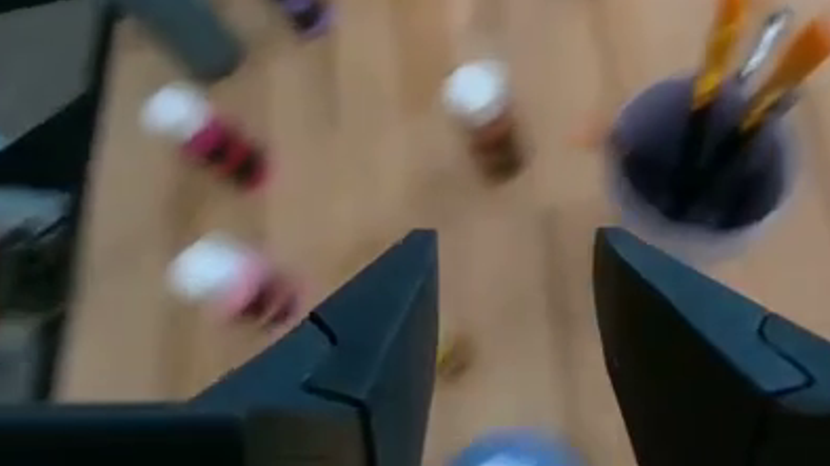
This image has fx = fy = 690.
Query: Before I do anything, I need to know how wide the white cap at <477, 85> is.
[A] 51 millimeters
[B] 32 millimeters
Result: B
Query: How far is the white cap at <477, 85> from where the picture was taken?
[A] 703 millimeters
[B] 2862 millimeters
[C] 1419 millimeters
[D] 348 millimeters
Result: D
